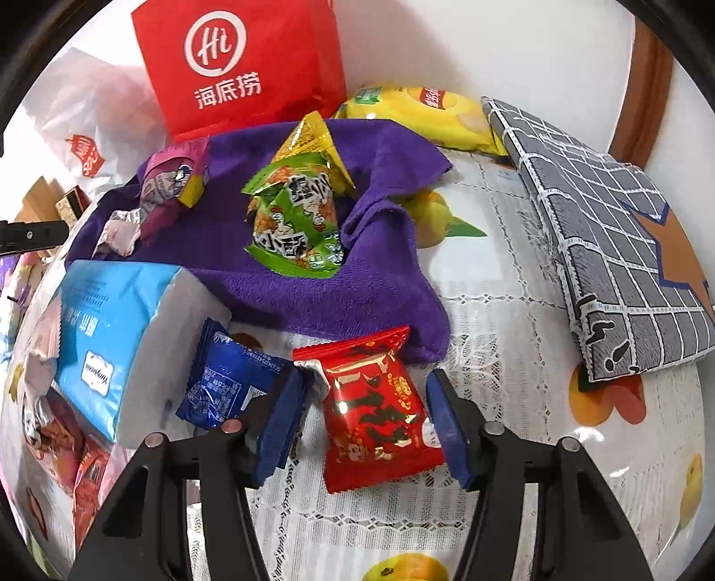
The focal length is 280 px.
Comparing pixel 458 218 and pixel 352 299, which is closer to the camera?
pixel 352 299

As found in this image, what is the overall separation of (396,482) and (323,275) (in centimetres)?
11.3

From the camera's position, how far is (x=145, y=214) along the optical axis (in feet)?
0.577

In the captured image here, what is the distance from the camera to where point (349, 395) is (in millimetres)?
104

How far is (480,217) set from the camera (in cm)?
18.7

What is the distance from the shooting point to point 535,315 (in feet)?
0.465

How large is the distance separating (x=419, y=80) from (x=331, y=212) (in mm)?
304

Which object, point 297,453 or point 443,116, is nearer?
point 297,453

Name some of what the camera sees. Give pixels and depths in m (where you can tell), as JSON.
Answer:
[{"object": "checked cushion", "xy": [626, 251]}, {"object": "worktop", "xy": [515, 251], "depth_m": 0.169}]

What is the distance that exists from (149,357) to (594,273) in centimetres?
23.3

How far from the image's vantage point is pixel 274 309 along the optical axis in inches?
5.18

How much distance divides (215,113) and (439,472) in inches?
15.33

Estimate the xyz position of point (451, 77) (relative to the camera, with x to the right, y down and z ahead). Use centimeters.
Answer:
(12.1, -31.1, 26.8)

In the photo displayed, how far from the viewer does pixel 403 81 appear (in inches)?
11.21

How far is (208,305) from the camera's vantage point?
0.422 ft

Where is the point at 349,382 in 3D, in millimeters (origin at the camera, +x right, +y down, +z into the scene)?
(-5, 31, 107)

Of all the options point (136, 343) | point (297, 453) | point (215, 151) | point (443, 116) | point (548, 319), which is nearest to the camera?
point (136, 343)

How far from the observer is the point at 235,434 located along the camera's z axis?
0.068 m
